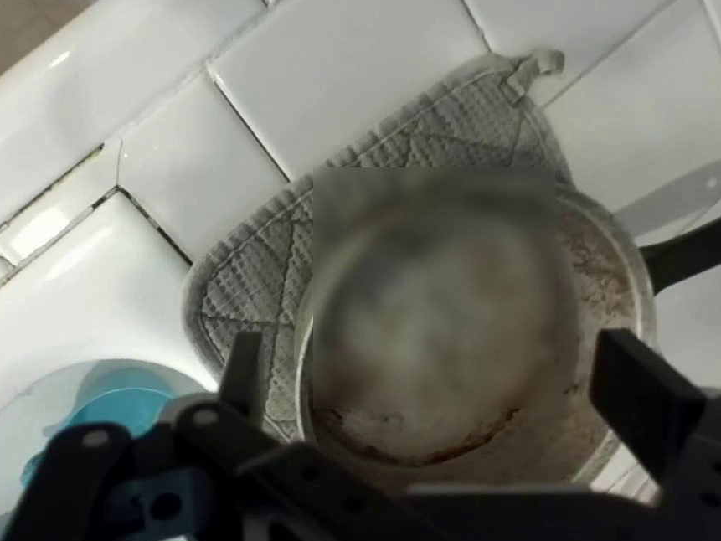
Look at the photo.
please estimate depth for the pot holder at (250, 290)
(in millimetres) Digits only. 265
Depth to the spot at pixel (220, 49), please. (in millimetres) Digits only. 248
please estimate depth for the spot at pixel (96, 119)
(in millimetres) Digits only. 238
